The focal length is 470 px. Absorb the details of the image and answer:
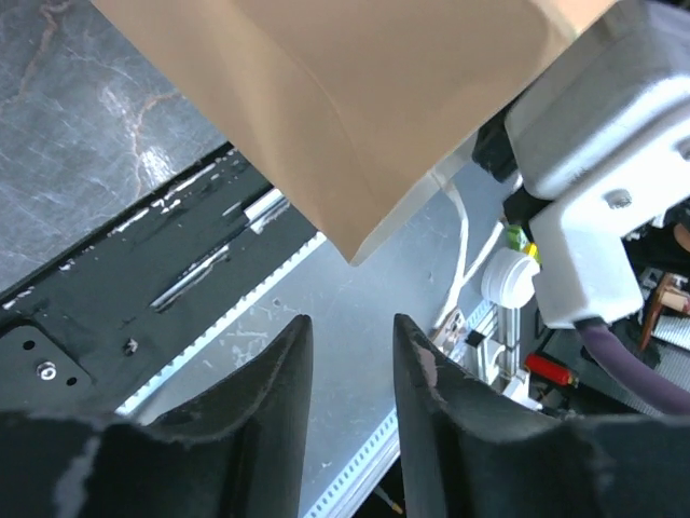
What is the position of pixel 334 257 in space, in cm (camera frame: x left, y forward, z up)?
(1.0, 46.6, 0.2)

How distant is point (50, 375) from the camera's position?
0.977ft

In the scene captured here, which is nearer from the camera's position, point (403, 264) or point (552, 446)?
point (552, 446)

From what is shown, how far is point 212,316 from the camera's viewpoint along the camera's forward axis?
0.378 meters

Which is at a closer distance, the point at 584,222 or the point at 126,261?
the point at 584,222

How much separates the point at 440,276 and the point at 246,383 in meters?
0.574

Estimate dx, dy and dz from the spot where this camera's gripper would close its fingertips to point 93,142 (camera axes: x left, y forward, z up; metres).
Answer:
(0.150, 0.127, 0.087)

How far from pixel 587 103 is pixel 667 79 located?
15 mm

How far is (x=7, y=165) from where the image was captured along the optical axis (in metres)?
0.250

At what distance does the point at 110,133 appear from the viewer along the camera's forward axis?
281 mm

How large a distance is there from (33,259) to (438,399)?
28.0cm

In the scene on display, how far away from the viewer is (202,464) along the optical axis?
0.045 meters

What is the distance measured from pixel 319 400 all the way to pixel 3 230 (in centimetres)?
35.9

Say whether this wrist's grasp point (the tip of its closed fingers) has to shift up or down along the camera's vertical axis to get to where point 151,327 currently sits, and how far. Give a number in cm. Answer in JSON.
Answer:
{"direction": "down", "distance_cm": 3.1}

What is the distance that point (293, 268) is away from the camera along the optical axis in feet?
1.406

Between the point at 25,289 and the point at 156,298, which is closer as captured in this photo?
the point at 25,289

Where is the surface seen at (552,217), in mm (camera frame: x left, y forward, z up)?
(-53, 117, 11)

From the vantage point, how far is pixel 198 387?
0.397 metres

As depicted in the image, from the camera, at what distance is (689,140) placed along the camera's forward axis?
9.5 cm

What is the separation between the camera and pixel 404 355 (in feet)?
0.353

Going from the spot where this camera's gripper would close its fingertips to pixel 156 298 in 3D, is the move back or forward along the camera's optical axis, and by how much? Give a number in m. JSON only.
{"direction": "forward", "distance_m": 0.187}

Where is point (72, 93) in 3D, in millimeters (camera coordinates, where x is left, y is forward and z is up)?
(151, 260, 92)

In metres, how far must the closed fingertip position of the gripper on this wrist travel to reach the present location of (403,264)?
0.423

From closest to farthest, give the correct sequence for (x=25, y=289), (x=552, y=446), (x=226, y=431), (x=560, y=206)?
(x=552, y=446) → (x=226, y=431) → (x=560, y=206) → (x=25, y=289)

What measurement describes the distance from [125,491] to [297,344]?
79 millimetres

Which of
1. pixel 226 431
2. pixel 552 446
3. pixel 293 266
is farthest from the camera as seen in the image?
pixel 293 266

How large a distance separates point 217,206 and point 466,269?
0.439 meters
